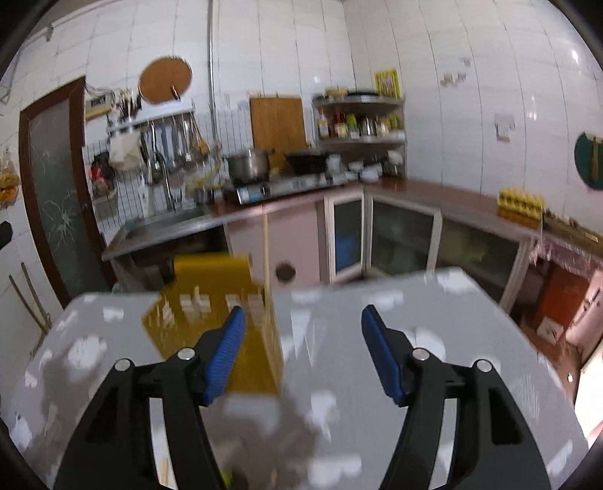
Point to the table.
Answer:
(415, 339)

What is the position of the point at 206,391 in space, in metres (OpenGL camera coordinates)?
(-0.032, -0.048, -0.061)

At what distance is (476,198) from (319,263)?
1110 millimetres

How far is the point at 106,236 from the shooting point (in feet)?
3.807

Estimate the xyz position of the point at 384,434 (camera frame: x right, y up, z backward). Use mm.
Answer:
(95, -217, -191)

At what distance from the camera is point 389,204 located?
132.3 centimetres

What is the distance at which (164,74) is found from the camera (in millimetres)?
993

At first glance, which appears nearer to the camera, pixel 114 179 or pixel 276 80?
pixel 114 179

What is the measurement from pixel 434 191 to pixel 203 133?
5.030 feet

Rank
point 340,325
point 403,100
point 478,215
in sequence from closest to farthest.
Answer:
point 340,325, point 478,215, point 403,100

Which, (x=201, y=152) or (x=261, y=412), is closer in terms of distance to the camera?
(x=261, y=412)

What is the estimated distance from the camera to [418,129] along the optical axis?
4.864 ft

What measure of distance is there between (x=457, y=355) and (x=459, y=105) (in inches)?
65.48

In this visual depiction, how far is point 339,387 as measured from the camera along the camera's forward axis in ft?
0.869

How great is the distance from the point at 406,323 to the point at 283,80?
1844 millimetres

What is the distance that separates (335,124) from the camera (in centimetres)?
166.1

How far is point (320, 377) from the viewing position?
0.284 metres

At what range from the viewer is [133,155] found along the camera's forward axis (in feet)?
3.327
